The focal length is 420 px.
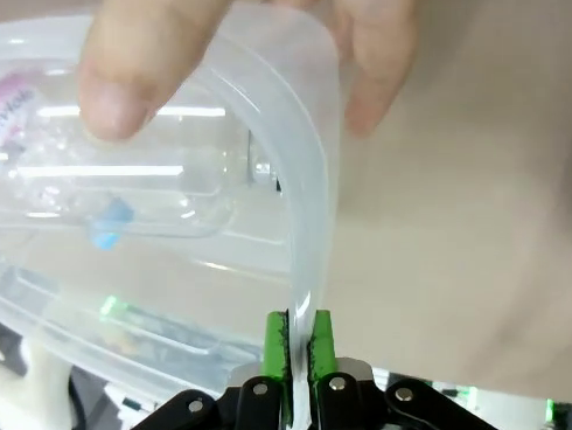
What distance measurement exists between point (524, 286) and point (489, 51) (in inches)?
8.24

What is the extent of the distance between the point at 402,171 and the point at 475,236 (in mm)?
83

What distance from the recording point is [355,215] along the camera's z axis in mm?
343

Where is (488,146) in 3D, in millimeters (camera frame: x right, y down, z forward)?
(139, -48, 267)

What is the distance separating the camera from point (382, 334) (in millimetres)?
431

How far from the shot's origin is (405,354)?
44.2 centimetres

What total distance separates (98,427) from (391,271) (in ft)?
10.575

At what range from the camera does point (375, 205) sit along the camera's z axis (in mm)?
330

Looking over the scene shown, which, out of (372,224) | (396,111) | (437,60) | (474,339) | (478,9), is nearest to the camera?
(478,9)

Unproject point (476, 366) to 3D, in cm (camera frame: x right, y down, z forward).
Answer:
(21.2, 16.5, 41.6)

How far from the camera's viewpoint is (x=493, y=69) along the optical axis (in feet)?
0.767

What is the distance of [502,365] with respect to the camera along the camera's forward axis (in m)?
0.402

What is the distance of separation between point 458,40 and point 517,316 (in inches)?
10.27

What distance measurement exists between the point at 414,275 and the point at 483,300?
71mm

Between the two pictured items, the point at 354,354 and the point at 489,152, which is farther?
the point at 354,354

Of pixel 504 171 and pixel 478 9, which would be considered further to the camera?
pixel 504 171

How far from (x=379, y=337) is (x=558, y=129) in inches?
11.19

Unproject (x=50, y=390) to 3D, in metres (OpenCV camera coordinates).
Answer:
(-0.411, 0.299, 0.612)

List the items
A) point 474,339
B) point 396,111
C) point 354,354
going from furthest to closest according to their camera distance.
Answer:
point 354,354 > point 474,339 > point 396,111

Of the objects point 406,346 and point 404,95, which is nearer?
point 404,95

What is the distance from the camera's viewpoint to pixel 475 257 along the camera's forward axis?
0.328 meters

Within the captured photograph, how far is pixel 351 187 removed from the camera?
328 mm

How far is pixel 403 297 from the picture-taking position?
38.6 cm
